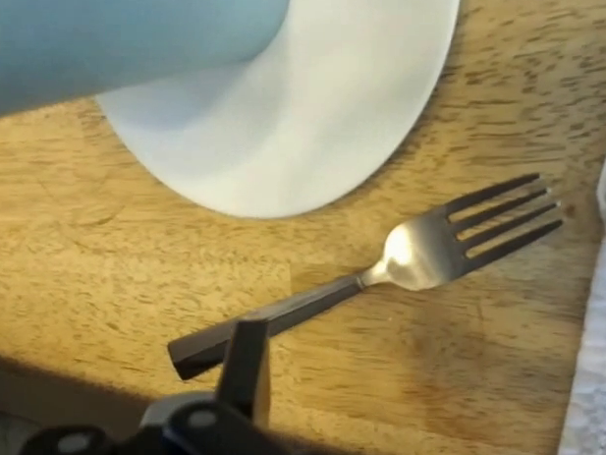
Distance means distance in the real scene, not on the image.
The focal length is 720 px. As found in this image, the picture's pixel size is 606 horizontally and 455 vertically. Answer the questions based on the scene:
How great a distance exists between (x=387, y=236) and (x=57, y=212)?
0.19 meters

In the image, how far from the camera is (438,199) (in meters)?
0.25

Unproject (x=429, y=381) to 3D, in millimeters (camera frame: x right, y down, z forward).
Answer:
(49, 59, 272)

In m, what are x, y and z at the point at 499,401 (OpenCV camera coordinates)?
(0.072, 0.064, 0.258)

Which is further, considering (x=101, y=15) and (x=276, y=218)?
(x=276, y=218)

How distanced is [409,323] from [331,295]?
0.03 m

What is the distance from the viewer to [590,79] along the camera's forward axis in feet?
0.72

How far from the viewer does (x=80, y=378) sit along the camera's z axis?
393 millimetres

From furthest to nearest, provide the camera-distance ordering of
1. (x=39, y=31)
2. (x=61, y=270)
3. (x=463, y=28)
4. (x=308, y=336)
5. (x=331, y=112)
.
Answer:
(x=61, y=270), (x=308, y=336), (x=331, y=112), (x=463, y=28), (x=39, y=31)

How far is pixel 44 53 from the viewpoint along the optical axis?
0.17m

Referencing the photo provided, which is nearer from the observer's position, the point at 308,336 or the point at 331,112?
the point at 331,112

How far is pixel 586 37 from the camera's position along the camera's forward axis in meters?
0.22

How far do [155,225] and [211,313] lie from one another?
0.160 feet

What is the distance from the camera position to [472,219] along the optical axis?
240 millimetres

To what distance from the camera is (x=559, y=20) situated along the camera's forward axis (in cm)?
21.9

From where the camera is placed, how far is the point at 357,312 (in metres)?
0.28

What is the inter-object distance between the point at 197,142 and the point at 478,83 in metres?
0.12

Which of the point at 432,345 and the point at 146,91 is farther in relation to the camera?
the point at 146,91

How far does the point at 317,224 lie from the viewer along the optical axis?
0.28 metres

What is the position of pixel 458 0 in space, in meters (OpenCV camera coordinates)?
(0.048, -0.070, 0.224)

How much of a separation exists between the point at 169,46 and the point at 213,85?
7.4 cm

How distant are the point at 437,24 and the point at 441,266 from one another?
7.9cm

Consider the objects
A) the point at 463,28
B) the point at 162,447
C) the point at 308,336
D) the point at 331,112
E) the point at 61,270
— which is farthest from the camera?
the point at 61,270
